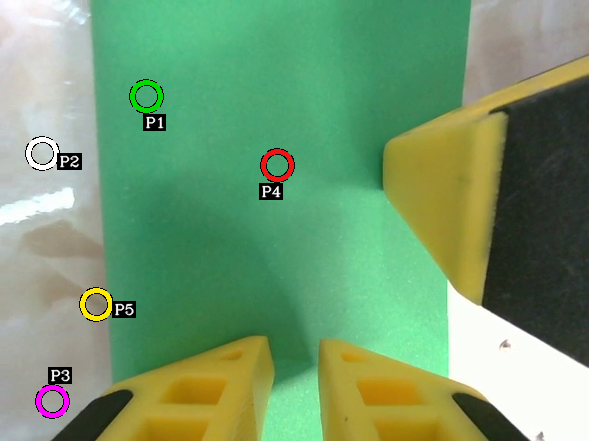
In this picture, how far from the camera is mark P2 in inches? 2.7 inches.
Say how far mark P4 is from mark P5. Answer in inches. 2.0 inches.
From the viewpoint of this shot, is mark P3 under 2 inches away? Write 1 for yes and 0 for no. 0
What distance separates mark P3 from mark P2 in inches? 2.1 inches.
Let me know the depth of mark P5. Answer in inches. 3.1 inches.
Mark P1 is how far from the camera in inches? 2.9 inches.
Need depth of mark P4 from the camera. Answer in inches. 3.4 inches.
